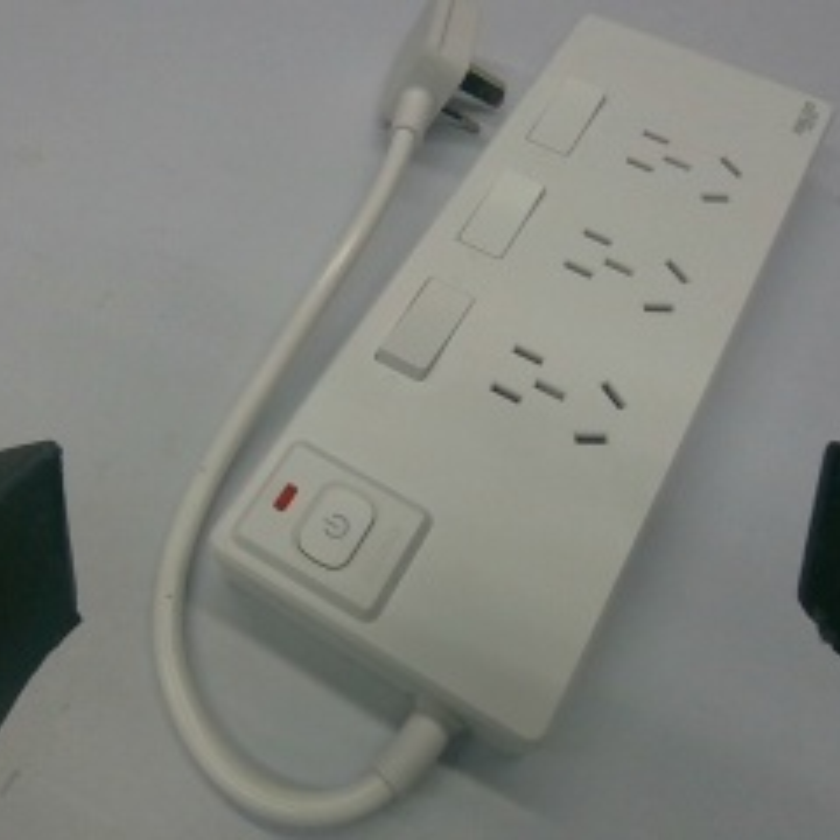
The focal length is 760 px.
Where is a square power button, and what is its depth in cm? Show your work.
Position in the image: (337, 526)
Edges: (314, 562), (357, 494)
Apparent size = sqrt((357 - 314)^2 + (562 - 494)^2) = 80 px
Actual size: about 1.8 cm
Depth = focal length * actual size / apparent size = 760 * 1.8 / 80 = 17.1 cm
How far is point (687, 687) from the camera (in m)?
0.18
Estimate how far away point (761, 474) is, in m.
0.21
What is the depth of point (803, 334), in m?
0.23
